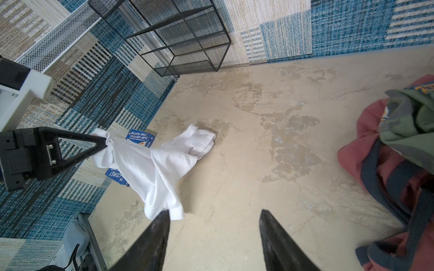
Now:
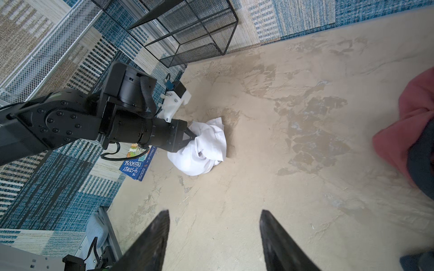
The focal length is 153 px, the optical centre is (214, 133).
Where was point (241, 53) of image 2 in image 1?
[231, 70]
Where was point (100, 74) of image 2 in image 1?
[93, 78]
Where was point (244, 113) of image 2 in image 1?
[233, 125]
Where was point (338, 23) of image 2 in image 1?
[314, 55]
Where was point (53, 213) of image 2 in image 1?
[27, 219]
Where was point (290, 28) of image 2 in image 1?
[275, 53]
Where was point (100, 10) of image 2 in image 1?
[99, 17]
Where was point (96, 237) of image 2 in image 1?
[78, 244]
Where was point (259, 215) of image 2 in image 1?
[245, 218]
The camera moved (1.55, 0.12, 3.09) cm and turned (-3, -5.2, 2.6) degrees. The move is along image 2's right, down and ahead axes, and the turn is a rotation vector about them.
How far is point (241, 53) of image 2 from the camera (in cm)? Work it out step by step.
Match in image 1: (231, 70)
Lens distortion: small, but non-square pixels can throw off triangulation
Estimated depth ≈ 52.6 cm
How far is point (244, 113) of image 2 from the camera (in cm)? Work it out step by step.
Match in image 1: (233, 125)
Lens distortion: small
Corrected for the turn = (233, 125) rotated by (3, 5.2, -2.6) degrees = (247, 116)
Shift in x = 247 − 244 = 3 px, too small to triangulate
Estimated depth ≈ 40.1 cm
